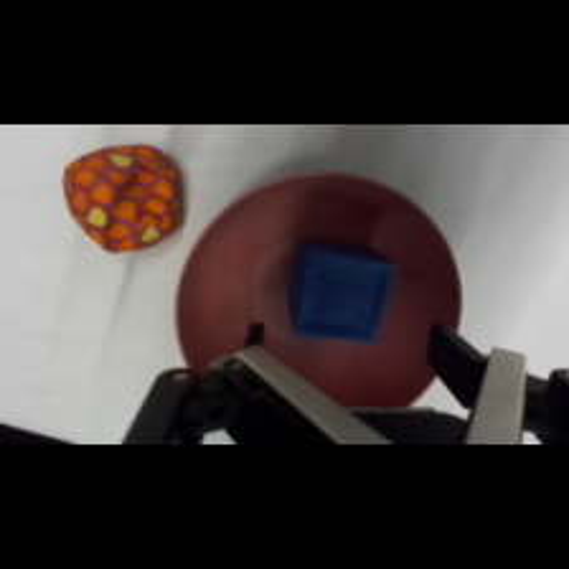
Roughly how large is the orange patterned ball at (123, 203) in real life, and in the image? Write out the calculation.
Real span ~ 6.2 cm
Edges: (119, 147), (127, 251)
Span in the image = sqrt((127 - 119)**2 + (251 - 147)**2) = 104 px
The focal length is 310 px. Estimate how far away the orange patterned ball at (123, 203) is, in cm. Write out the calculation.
Depth = focal length * real span / span in the image = 310 * 6.2 / 104 = 18.5 cm
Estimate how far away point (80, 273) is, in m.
0.234
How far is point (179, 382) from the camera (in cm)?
9.7
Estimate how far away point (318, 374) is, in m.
0.253
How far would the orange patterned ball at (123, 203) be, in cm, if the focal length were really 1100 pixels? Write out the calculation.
Depth = focal length * real span / span in the image = 1100 * 6.2 / 104 = 65.6 cm
